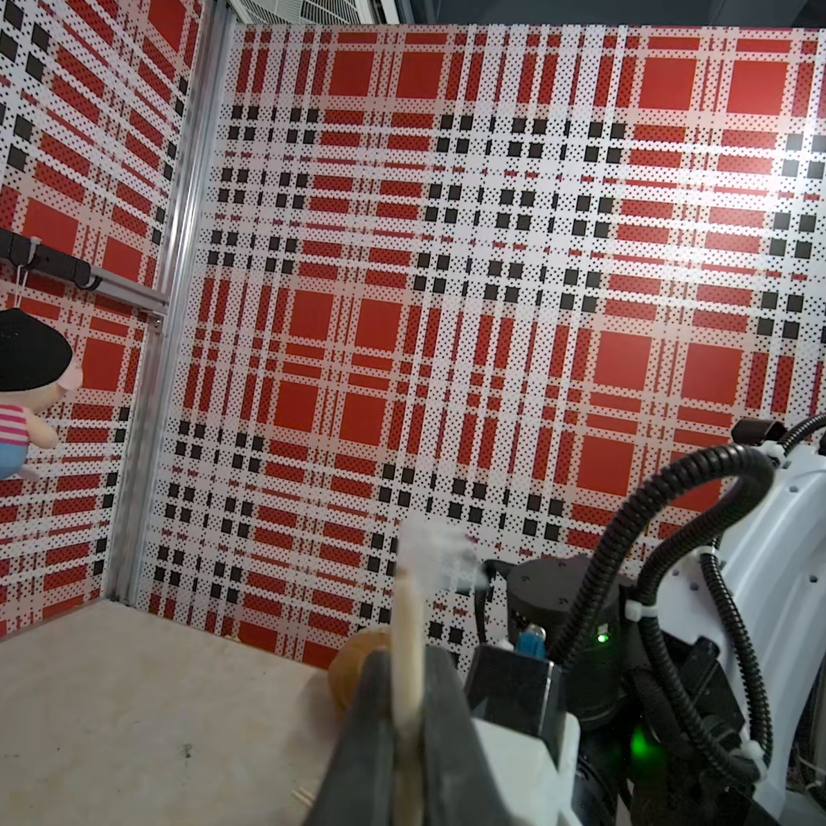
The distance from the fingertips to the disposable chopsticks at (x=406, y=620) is 3.0 centimeters.
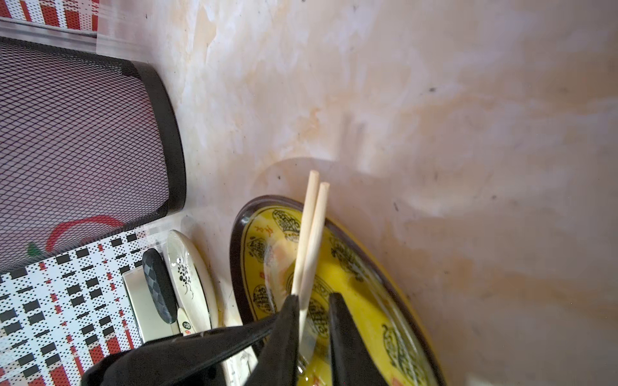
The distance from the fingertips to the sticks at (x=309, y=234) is 3.2 centimeters.
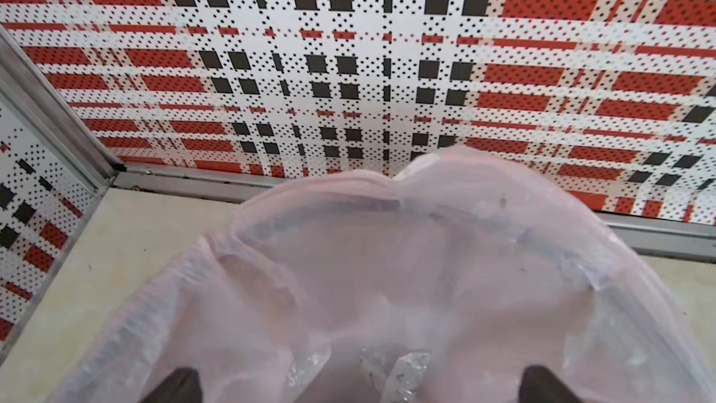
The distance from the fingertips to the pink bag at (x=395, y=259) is 8.9 centimeters.
